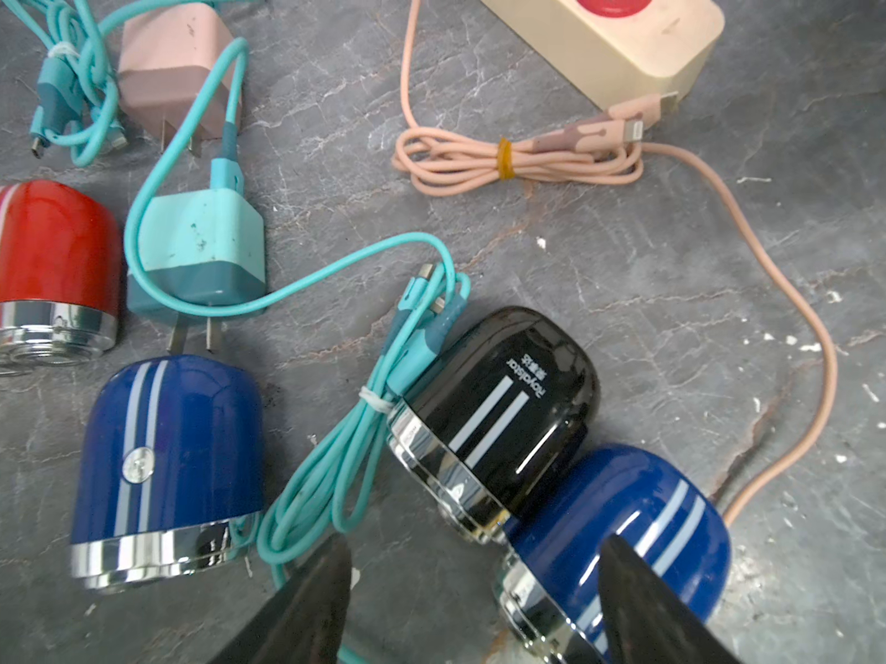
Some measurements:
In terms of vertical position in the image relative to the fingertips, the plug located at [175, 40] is further up.
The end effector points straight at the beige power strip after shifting 2.5 inches to the right and 4.6 inches up.
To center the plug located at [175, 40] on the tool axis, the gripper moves 5.1 inches to the left and 4.8 inches up.
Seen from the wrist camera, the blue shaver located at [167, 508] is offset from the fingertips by 3.7 inches to the left.
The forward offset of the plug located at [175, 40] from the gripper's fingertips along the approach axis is 5.3 inches.
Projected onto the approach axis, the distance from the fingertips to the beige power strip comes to 4.9 inches.
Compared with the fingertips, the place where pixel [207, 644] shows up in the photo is lower.
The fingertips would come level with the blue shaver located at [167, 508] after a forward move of 0.7 inches.
